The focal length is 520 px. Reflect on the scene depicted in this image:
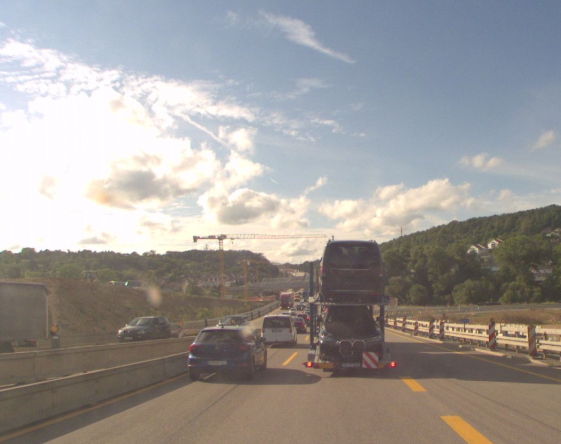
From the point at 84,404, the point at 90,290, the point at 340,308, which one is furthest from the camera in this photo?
the point at 90,290

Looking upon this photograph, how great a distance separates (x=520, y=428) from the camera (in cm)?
654

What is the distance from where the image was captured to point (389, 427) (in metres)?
6.86

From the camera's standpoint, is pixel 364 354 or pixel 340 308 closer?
pixel 364 354

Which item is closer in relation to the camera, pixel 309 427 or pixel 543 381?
pixel 309 427

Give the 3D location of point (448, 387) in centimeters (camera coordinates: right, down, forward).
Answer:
(383, 363, 1098)

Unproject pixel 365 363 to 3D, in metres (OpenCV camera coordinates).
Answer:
(2.32, 3.72, 13.43)

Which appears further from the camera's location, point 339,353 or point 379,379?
point 339,353

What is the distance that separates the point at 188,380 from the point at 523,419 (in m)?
8.76

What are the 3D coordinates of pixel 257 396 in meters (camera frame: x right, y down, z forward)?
(-0.47, 3.56, 10.50)

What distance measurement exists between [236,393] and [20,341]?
1532 cm

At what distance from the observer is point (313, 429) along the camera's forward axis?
699cm

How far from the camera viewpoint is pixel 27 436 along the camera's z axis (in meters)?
7.22

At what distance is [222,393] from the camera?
1098cm

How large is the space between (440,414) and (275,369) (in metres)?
9.23

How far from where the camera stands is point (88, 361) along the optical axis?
1622cm

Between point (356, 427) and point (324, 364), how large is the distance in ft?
22.6

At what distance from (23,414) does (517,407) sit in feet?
26.0

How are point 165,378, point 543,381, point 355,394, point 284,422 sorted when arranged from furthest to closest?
point 165,378, point 543,381, point 355,394, point 284,422

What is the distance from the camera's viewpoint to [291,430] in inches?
274

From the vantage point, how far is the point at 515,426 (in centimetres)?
665

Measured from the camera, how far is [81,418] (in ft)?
28.1

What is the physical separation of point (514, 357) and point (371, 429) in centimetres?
1401
